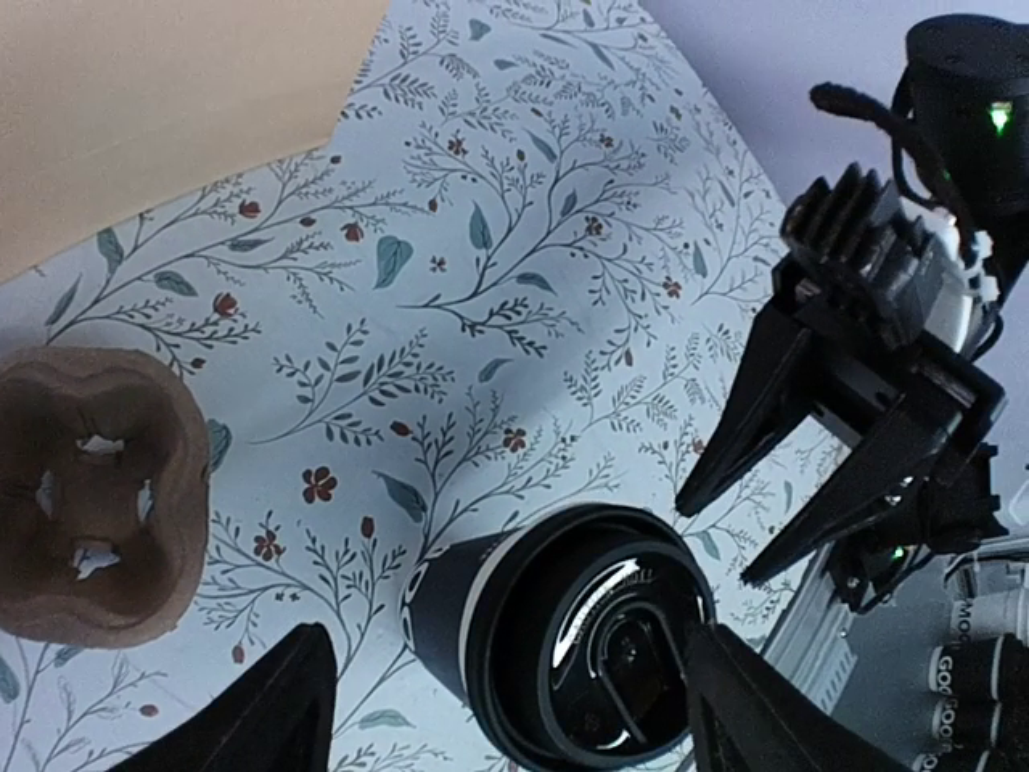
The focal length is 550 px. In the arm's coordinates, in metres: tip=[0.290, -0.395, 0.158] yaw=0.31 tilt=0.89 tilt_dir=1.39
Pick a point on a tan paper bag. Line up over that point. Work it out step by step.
Tan paper bag: pixel (137, 100)
Going straight down, the gripper lands at: (334, 589)
Error right in the image ≈ -0.114 m
Error up in the image ≈ 0.162 m
Image right, in the arm's axes = (cos(yaw), sin(yaw)) = (cos(0.31), sin(0.31)) = (0.952, 0.305)
Image up, in the arm's axes = (-sin(yaw), cos(yaw)) = (-0.305, 0.952)
Move = error right · image right + error up · image up = -0.114 · (0.952, 0.305) + 0.162 · (-0.305, 0.952) = (-0.158, 0.119) m
New position = tip + move = (0.290, -0.395) + (-0.158, 0.119) = (0.132, -0.276) m
Length of the move = √((-0.158)² + 0.119²) = 0.198 m
Lined up already (within 0.02 m)? 0.198 ≥ 0.02, so no
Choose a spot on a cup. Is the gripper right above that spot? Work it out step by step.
Cup: pixel (552, 623)
Going straight down, the gripper lands at: (334, 589)
Error right in the image ≈ 0.028 m
Error up in the image ≈ 0.002 m
Image right, in the arm's axes = (cos(yaw), sin(yaw)) = (cos(0.31), sin(0.31)) = (0.952, 0.305)
Image up, in the arm's axes = (-sin(yaw), cos(yaw)) = (-0.305, 0.952)
Move = error right · image right + error up · image up = 0.028 · (0.952, 0.305) + 0.002 · (-0.305, 0.952) = (0.026, 0.010) m
New position = tip + move = (0.290, -0.395) + (0.026, 0.010) = (0.316, -0.385) m
Length of the move = √(0.026² + 0.010²) = 0.028 m
Lined up (within 0.02 m)? 0.028 ≥ 0.02, so no
